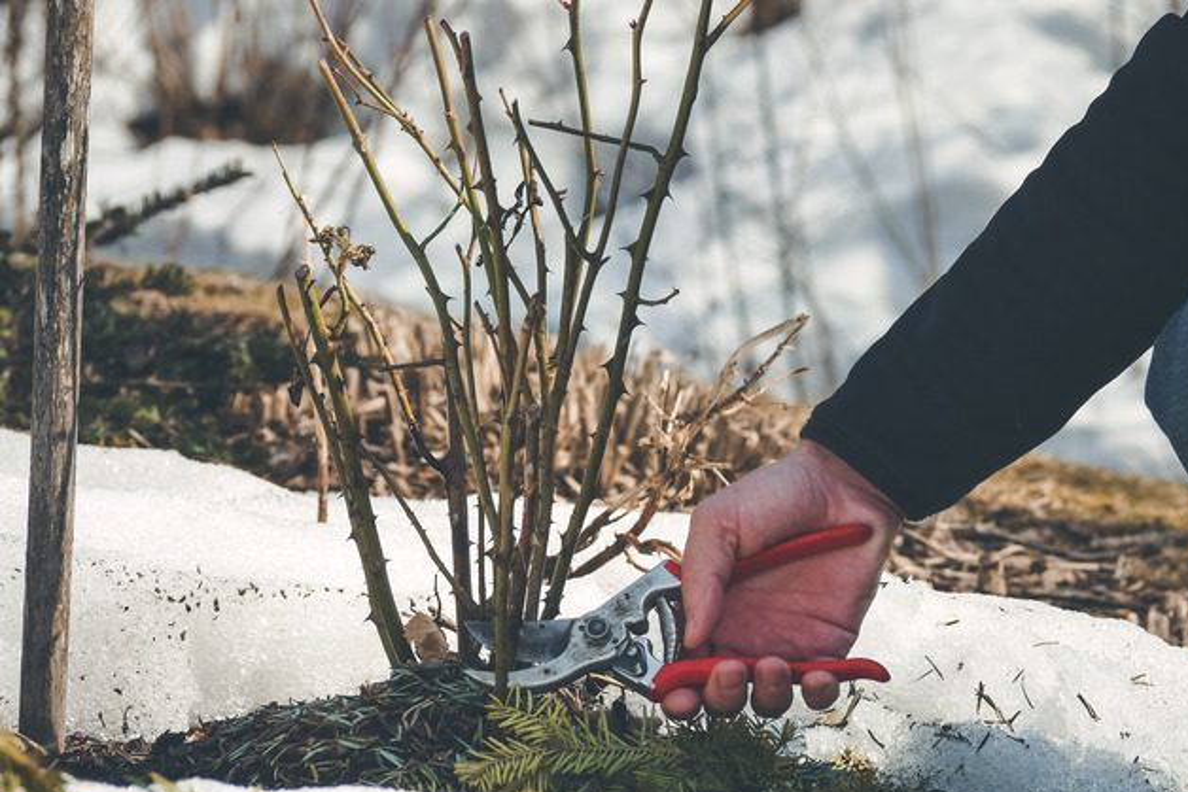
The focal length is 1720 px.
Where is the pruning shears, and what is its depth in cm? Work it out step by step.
Pixel: (636, 649)
Opposite edges: (466, 671), (867, 535)
Apparent size = √((867 − 466)² + (671 − 535)²) = 423 px
Real size ≈ 21.0 cm
Distance = focal length × real size ÷ apparent size = 1720 × 21.0 ÷ 423 = 85.4 cm
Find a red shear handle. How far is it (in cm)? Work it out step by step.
Pixel: (795, 671)
Opposite edges: (651, 677), (884, 668)
Apparent size = √((884 − 651)² + (677 − 668)²) = 233 px
Real size ≈ 11.2 cm
Distance = focal length × real size ÷ apparent size = 1720 × 11.2 ÷ 233 = 82.7 cm
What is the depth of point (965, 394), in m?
0.93
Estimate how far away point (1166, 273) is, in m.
0.94
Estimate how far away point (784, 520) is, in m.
0.92
